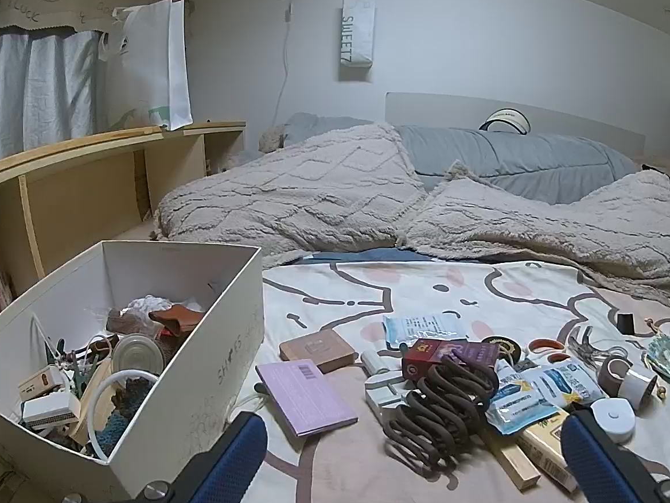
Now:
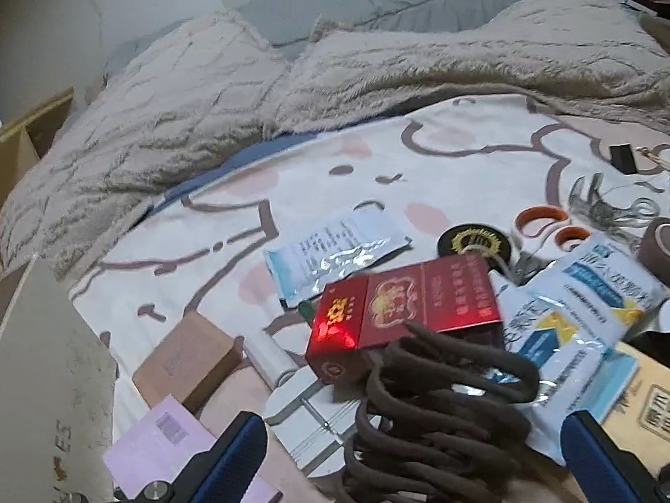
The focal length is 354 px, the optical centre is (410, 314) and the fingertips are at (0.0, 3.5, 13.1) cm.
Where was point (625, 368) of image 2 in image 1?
[550, 410]
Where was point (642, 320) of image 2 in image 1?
[579, 402]
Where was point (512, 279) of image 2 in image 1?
[514, 368]
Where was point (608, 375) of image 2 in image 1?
[540, 410]
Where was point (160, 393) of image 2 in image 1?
[299, 357]
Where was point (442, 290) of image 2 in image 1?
[473, 353]
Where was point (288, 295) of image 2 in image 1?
[392, 342]
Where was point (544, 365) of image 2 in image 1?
[509, 397]
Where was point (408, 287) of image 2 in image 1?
[458, 348]
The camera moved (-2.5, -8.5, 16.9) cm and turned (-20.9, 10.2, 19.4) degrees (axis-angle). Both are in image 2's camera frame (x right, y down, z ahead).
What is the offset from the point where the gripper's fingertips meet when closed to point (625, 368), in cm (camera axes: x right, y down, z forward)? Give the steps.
Match in image 1: (550, 410)
Lens distortion: large, but it has little effect on this depth
With the camera's turn undone = (550, 410) rotated by (20.9, -10.2, -19.4) degrees = (482, 241)
Shift in x = 482 - 625 = -143 px
Pixels from centre = 482 - 410 = 72 px
Depth = (focal length * move right - pixels from centre * move ahead) / shift = (354 * (-2.5) - 72 * 16.9) / (-143) = (-885 - 1216.8) / (-143) = -2101.8 / (-143) = 14.7 cm
Right of the camera ~ 10.4 cm
Down from the camera ~ 2.6 cm
Offset = (right, down, depth) - fingertips = (10.4, 2.6, 14.7) - (0.0, 3.5, 13.1) = (10.4, -0.9, 1.6) cm
Would the fingertips close on that exact spot? no
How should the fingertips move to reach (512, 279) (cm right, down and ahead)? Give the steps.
Match in image 1: (514, 368)
Lens distortion: small
With the camera's turn undone = (514, 368) rotated by (20.9, -10.2, -19.4) degrees = (441, 213)
Shift in x = 441 - 512 = -71 px
Pixels from centre = 441 - 410 = 31 px
Depth = (focal length * move right - pixels from centre * move ahead) / shift = (354 * (-2.5) - 31 * 16.9) / (-71) = (-885 - 523.9) / (-71) = -1408.9 / (-71) = 19.8 cm
Right of the camera ~ 5.9 cm
Down from the camera ~ -2.0 cm
Offset = (right, down, depth) - fingertips = (5.9, -2.0, 19.8) - (0.0, 3.5, 13.1) = (5.9, -5.5, 6.7) cm
Would the fingertips close on that exact spot? no
